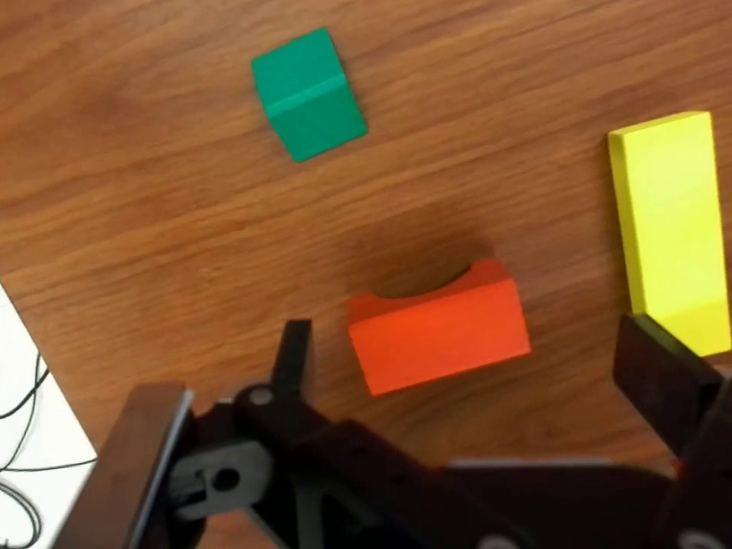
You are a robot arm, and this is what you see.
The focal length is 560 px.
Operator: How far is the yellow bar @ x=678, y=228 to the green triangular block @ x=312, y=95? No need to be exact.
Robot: 14 centimetres.
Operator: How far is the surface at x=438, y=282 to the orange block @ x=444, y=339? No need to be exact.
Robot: 3 centimetres.
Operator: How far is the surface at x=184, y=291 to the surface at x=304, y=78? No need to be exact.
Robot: 10 centimetres.
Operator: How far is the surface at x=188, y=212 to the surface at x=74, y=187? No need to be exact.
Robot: 4 centimetres.
